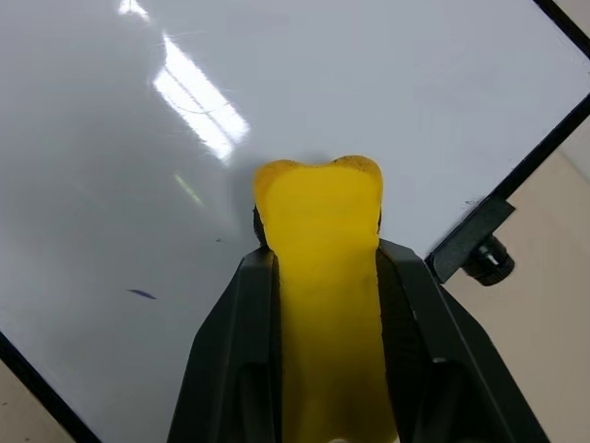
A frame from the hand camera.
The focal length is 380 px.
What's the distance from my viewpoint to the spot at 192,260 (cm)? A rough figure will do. About 11 cm.
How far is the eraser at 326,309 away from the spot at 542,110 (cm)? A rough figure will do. About 10 cm.
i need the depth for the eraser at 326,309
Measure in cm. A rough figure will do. About 9 cm.
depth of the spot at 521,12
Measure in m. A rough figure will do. About 0.13 m.
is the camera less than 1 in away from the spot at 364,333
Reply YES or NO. NO.
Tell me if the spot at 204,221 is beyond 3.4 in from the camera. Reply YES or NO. YES.
